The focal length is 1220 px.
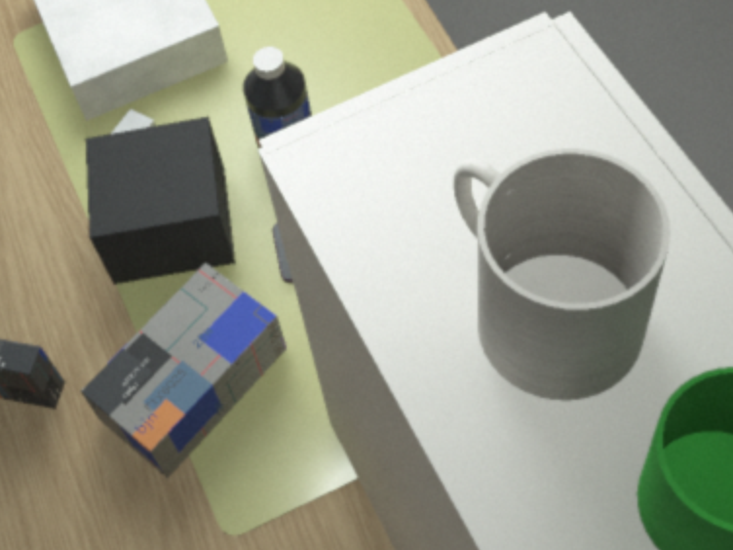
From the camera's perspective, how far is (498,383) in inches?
26.47

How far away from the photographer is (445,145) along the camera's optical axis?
0.751 m

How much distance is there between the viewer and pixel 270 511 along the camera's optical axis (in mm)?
1116

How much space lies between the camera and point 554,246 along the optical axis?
0.695 m

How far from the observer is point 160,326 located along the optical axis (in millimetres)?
1136

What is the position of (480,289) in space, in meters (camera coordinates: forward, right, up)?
(0.631, 0.058, -0.007)

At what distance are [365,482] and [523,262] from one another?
1.398 ft

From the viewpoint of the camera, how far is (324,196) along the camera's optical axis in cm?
74.0

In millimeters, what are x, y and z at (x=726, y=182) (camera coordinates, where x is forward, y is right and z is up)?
(2221, 640, 166)

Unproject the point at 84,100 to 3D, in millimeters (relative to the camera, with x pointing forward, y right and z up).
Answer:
(1322, -310, 192)

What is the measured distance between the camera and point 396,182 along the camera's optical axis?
740mm

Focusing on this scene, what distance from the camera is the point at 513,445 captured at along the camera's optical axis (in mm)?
655

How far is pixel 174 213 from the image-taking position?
45.94 inches
